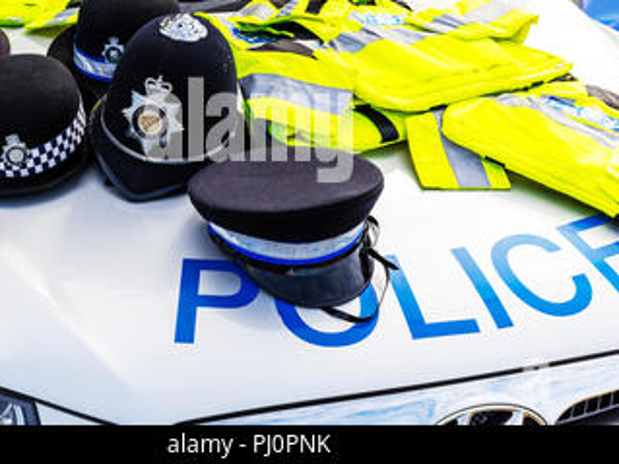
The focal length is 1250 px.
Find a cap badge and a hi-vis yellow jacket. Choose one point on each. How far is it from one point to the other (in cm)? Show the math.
Cap badge: pixel (154, 115), depth ≈ 197.8 cm
Hi-vis yellow jacket: pixel (373, 61), depth ≈ 228.2 cm
Difference in the image plane ≈ 39.3 cm
Depth difference = 228.2 − 197.8 = 30.4 cm
Total distance = √(difference in the image plane² + depth difference²) = √(39.3² + 30.4²) = 49.7 cm
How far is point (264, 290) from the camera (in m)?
1.828
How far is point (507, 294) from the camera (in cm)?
185.1
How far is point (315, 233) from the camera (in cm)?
183.0
